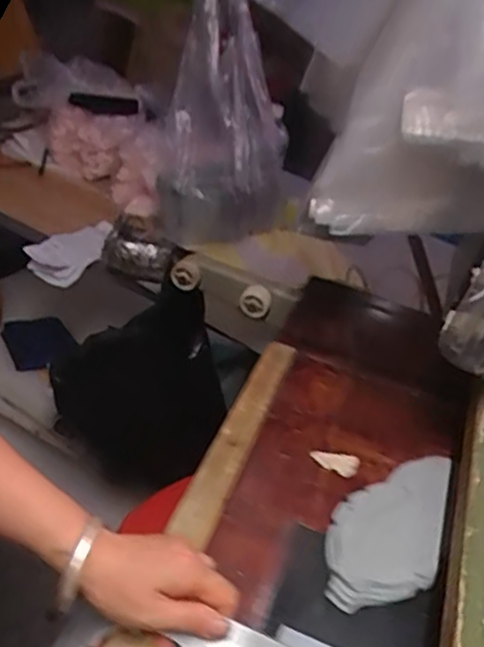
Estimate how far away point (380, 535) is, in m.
0.566
